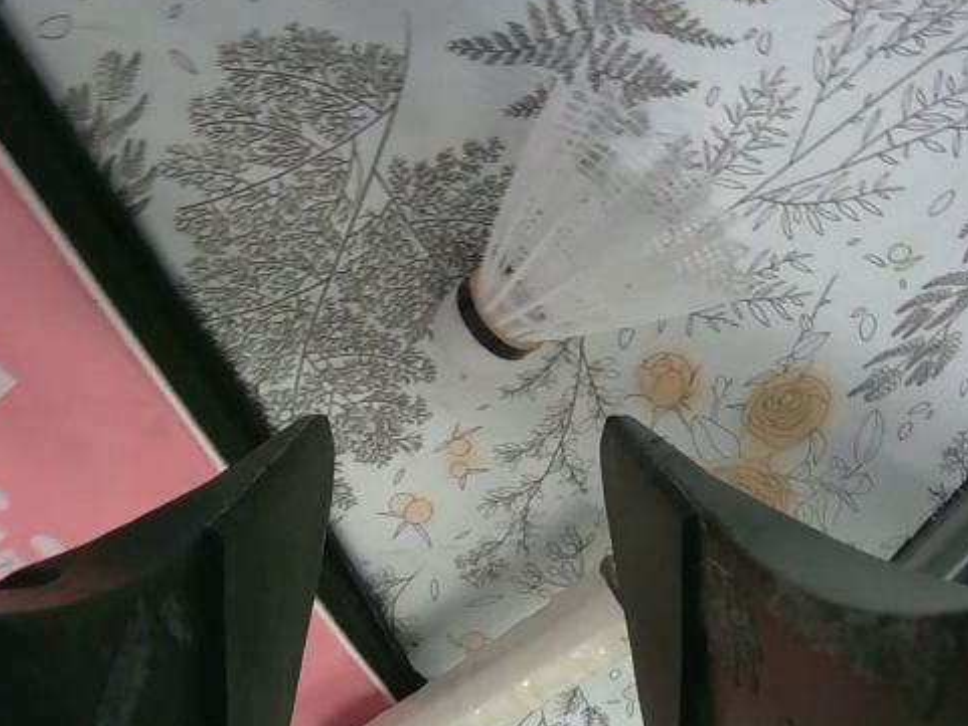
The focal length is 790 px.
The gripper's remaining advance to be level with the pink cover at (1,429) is 1.8 inches.
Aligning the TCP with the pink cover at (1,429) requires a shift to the left.
